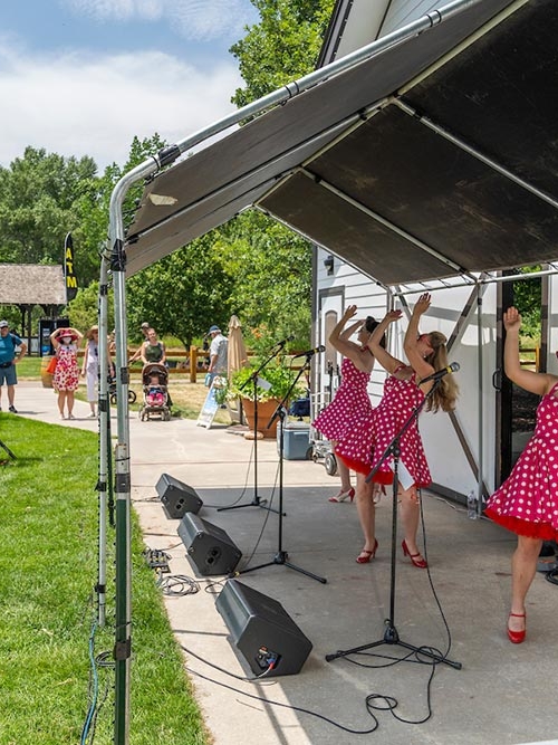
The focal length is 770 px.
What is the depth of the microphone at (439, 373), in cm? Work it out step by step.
Edges: (420, 384), (458, 362)
Actual span across the line of sight ≈ 22.0 cm
Apparent span = sqrt((458 - 420)^2 + (384 - 362)^2) = 44 px
Distance from the camera = focal length * actual span / apparent span = 770 * 22.0 / 44 = 385.0 cm
